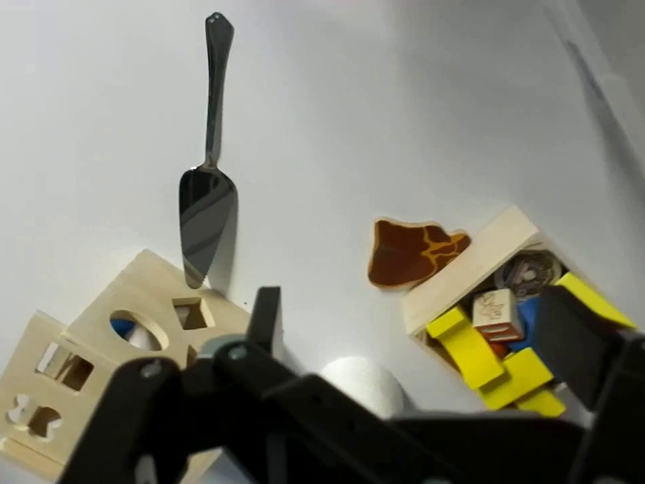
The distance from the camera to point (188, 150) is 0.418 m.
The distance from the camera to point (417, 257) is 0.434 m.
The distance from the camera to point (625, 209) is 0.413 m.
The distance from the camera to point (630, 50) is 0.366 m.
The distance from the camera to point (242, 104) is 0.400 m.
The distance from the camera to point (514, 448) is 0.087 m.
